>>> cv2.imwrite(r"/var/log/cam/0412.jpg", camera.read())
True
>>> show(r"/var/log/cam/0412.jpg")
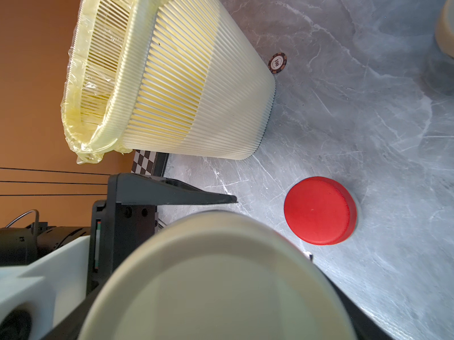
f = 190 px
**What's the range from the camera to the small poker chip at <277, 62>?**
Around 403 mm.

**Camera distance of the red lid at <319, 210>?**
Around 208 mm.

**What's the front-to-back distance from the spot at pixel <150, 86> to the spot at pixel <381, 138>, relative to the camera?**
Around 109 mm.

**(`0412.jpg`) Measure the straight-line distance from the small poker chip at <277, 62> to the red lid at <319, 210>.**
Around 318 mm.

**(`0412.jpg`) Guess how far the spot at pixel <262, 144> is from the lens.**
Around 413 mm.

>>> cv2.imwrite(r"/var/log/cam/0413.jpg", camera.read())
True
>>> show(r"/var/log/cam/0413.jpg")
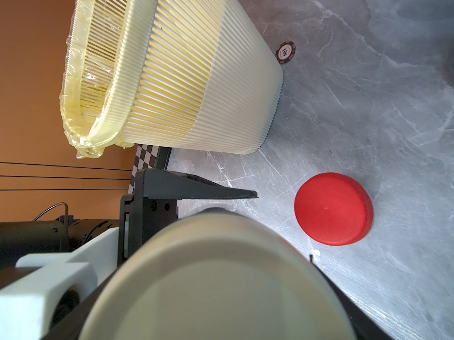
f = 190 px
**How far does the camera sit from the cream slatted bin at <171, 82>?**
Around 187 mm.

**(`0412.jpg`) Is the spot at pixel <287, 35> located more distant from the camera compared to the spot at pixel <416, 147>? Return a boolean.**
True

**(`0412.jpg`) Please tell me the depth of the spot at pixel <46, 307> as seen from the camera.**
Around 85 mm.

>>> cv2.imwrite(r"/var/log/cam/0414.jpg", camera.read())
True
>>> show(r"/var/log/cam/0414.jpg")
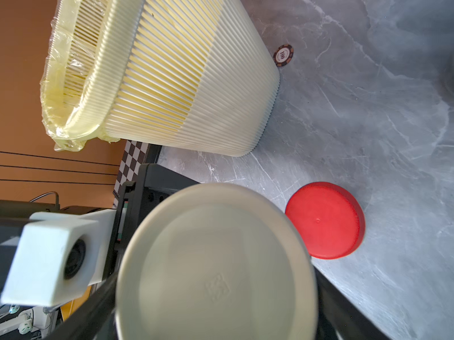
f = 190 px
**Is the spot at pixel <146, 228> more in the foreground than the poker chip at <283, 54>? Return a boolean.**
True

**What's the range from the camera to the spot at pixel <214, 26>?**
Around 204 mm.

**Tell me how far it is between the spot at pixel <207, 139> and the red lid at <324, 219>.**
Around 176 mm.

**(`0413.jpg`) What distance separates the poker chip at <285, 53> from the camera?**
Around 383 mm.

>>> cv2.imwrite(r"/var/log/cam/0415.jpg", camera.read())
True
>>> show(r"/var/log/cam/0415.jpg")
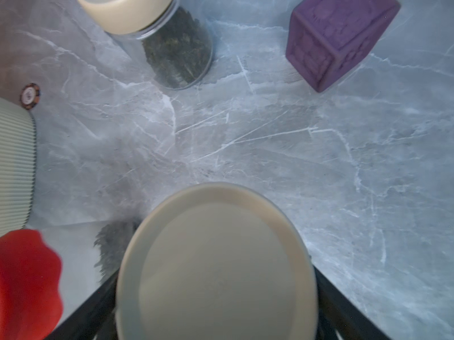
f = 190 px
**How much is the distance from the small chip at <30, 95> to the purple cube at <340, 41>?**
Around 425 mm.

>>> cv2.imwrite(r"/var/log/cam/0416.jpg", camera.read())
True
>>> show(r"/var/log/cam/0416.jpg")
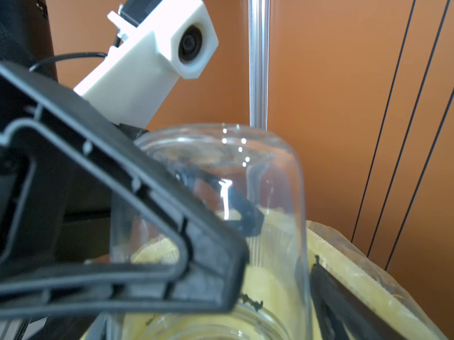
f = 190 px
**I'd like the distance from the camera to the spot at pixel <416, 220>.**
Around 369 mm.

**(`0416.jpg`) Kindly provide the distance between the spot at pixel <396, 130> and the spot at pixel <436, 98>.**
Around 65 mm.

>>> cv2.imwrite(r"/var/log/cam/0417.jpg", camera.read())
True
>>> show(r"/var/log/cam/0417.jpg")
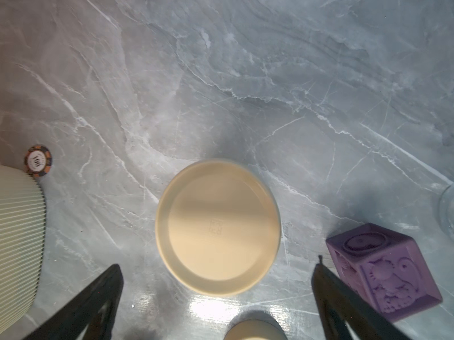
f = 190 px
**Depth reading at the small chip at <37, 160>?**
Around 247 mm.

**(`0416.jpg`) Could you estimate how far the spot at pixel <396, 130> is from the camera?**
Around 357 mm.

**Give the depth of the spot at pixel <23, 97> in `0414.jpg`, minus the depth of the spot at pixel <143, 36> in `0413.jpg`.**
336 mm.

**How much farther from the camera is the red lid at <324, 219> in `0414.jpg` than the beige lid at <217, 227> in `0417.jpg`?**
65 mm.

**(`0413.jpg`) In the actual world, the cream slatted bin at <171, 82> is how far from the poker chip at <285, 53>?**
Around 293 mm.

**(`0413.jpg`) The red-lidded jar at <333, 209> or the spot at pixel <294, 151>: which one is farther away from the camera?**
The spot at pixel <294, 151>.

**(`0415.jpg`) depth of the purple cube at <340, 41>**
Around 151 mm.

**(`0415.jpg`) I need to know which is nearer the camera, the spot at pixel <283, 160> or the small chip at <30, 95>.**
The spot at pixel <283, 160>.

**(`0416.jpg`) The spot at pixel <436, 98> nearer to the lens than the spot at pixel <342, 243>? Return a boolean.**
False

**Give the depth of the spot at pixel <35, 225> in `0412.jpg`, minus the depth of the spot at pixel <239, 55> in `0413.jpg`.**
-102 mm.

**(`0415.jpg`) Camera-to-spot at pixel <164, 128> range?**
Around 233 mm.

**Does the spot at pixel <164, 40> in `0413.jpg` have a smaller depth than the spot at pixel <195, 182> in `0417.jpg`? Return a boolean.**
False

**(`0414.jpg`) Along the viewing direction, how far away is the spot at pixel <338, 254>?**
Around 180 mm.

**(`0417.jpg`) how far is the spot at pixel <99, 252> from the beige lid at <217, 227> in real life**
Around 212 mm.

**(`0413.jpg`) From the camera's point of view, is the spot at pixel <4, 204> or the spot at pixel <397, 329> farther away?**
The spot at pixel <4, 204>.

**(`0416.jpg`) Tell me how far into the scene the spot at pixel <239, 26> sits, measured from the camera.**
Around 539 mm.

